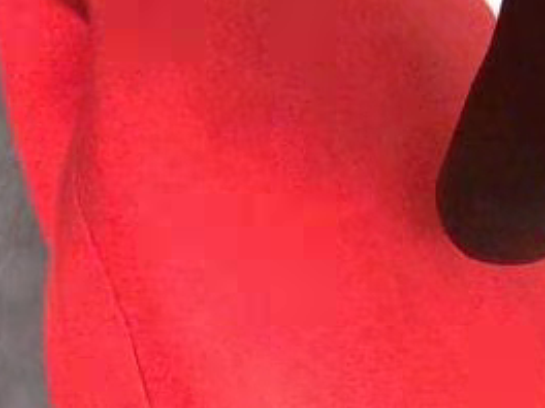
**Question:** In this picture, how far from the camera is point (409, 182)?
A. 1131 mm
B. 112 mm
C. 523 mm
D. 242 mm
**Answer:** B

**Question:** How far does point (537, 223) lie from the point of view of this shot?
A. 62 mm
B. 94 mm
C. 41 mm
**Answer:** B

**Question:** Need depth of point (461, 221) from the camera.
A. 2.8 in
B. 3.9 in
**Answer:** B

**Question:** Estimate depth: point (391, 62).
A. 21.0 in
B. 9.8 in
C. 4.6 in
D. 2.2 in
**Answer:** C

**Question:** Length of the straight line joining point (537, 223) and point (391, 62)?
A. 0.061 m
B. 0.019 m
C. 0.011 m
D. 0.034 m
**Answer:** D

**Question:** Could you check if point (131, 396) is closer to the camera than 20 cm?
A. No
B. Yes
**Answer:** B

